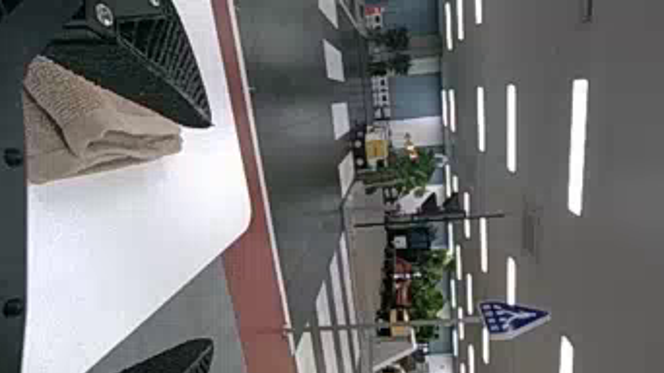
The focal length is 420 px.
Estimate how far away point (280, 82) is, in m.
3.876
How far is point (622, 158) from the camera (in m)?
3.193
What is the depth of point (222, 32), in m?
2.613
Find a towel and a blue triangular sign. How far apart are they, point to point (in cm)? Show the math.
Towel: pixel (94, 133), depth ≈ 25.3 cm
Blue triangular sign: pixel (511, 319), depth ≈ 307.4 cm
Difference across the image ≈ 134.0 cm
Depth difference = 307.4 - 25.3 = 282.1 cm
Straight-line distance = √(difference across the image² + depth difference²) = √(134.0² + 282.1²) = 312.3 cm
